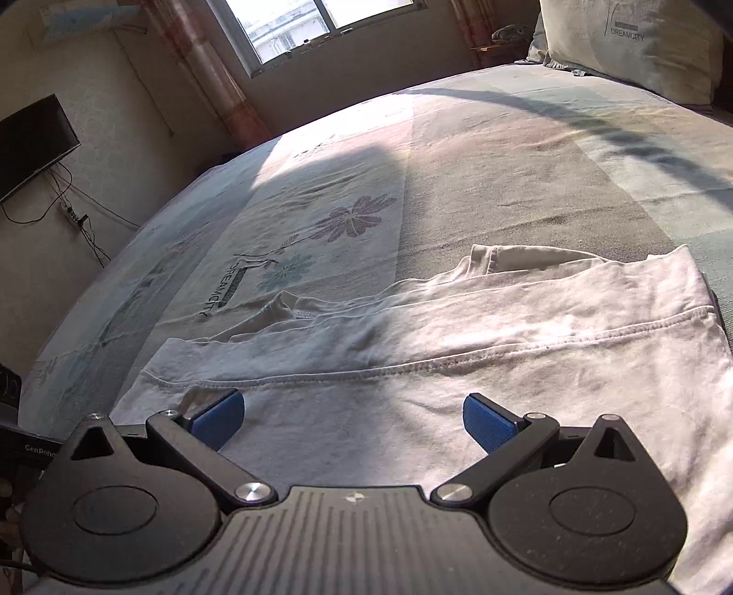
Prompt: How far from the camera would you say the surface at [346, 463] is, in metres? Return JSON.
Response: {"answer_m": 0.171}

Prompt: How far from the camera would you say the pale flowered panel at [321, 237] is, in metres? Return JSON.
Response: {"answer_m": 0.403}

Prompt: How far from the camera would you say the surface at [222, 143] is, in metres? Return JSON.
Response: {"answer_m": 2.423}

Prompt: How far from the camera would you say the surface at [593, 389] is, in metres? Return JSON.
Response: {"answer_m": 0.137}

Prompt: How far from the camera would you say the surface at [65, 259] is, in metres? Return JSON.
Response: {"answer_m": 1.349}

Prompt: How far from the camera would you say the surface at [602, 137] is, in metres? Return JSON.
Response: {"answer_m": 0.321}

